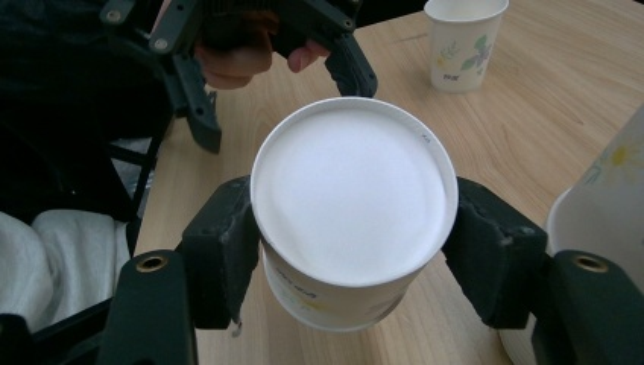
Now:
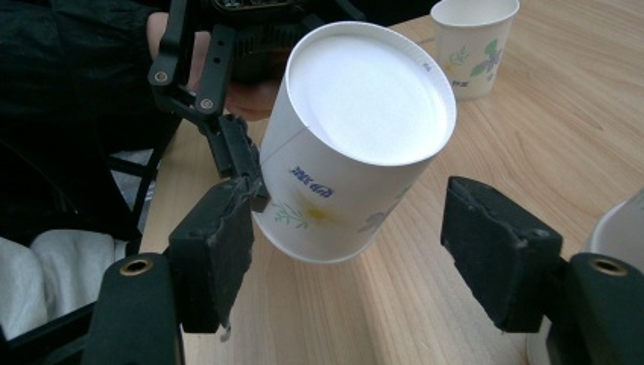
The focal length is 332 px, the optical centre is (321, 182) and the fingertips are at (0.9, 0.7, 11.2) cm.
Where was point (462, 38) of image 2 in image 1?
[453, 33]
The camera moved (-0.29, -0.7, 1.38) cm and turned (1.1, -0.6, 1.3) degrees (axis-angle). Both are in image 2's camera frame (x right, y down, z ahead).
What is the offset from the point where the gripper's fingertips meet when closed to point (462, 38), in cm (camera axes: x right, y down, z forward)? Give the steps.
In image 1: (453, 33)
Lens distortion: small
With the camera's turn undone = (453, 33) rotated by (-1.1, 0.6, -1.3) degrees = (453, 37)
Disparity in x = 453 - 462 = -9 px, too small to triangulate
Estimated depth: about 28.5 cm
Right of the camera: about 12.3 cm
Down from the camera: about -12.4 cm
From the fingertips = (right, down, depth) - fingertips = (12.3, -12.4, 28.5) - (0.9, 0.7, 11.2) = (11.4, -13.1, 17.3) cm
Would closing now pinch that exact spot? no
